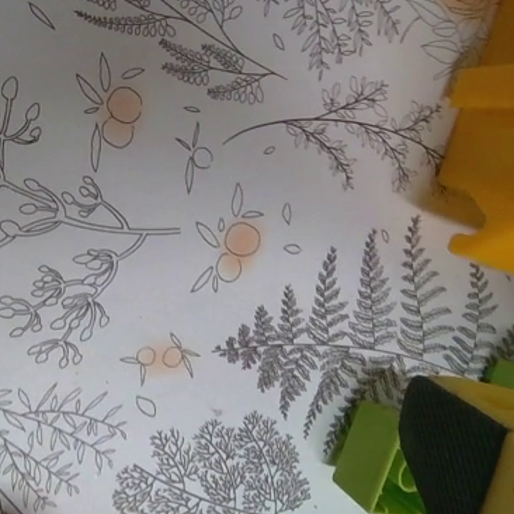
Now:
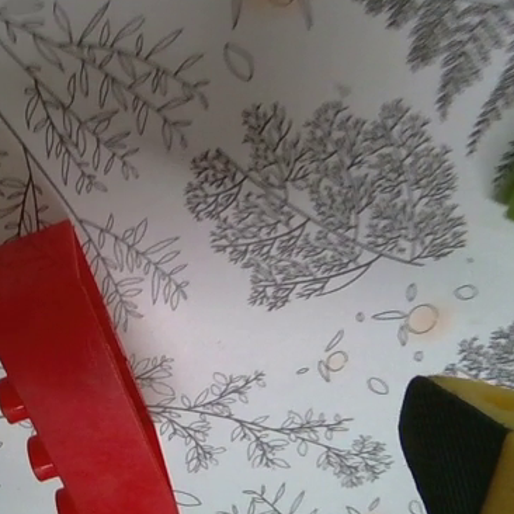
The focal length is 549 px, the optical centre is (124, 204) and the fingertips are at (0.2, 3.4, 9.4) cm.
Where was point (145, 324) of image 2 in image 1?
out of view
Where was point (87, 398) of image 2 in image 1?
out of view
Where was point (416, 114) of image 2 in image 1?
[267, 418]
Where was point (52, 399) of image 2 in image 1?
out of view
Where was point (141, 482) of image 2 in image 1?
out of view
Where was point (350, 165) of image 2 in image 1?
[226, 458]
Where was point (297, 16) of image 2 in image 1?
[183, 371]
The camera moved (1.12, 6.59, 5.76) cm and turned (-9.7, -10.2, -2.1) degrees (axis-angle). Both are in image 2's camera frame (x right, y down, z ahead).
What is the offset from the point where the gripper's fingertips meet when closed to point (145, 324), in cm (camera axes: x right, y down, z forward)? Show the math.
In image 1: out of view, so can't triangulate
Estimated depth ≈ 13.6 cm
Right of the camera = (x − centre x) × depth / focal length = (145 − 124) × 13.6 / 549 = 0.5 cm
Down from the camera = (y − centre y) × depth / focal length = (324 − 204) × 13.6 / 549 = 3.0 cm
From the fingertips = (right, down, depth) − fingertips = (0.5, 3.0, 13.6) − (0.2, 3.4, 9.4) = (0.3, -0.4, 4.2) cm
Between the fingers? no
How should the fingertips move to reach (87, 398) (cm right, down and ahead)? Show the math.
In image 1: out of view, so can't triangulate
Estimated depth ≈ 10.3 cm
Right of the camera = (x − centre x) × depth / focal length = (87 − 124) × 10.3 / 549 = -0.7 cm
Down from the camera = (y − centre y) × depth / focal length = (398 − 204) × 10.3 / 549 = 3.6 cm
From the fingertips = (right, down, depth) − fingertips = (-0.7, 3.6, 10.3) − (0.2, 3.4, 9.4) = (-0.9, 0.2, 0.9) cm
Between the fingers? maybe
